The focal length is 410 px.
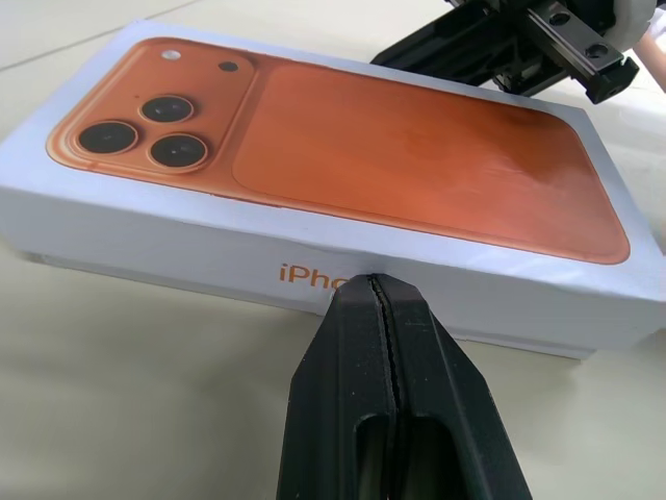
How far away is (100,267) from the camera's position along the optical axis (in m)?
0.115

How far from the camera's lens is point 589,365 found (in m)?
0.128

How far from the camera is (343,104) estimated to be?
0.131 metres

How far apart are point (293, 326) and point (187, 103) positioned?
73 mm

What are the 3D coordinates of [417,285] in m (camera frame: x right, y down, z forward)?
(0.020, 0.009, 0.100)

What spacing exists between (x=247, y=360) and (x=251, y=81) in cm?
8.8

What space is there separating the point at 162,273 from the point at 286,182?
4.2 centimetres

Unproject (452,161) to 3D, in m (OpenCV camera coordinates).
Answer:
(0.035, -0.026, 0.120)

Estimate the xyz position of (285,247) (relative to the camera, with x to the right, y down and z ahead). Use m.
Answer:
(-0.011, 0.000, 0.095)

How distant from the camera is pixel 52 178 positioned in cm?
9.5

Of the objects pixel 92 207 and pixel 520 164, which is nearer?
pixel 92 207

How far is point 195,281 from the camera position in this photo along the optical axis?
0.111 meters

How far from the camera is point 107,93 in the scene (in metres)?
0.119

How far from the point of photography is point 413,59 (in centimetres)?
17.0

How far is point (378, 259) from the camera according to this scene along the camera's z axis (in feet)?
0.311

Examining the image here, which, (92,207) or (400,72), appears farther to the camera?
(400,72)

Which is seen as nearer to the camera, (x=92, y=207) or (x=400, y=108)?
(x=92, y=207)

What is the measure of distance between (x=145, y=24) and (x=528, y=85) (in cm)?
15.5

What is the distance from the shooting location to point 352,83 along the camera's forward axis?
0.140 metres

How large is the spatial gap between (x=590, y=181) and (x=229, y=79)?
0.119m

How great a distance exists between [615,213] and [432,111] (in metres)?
0.064
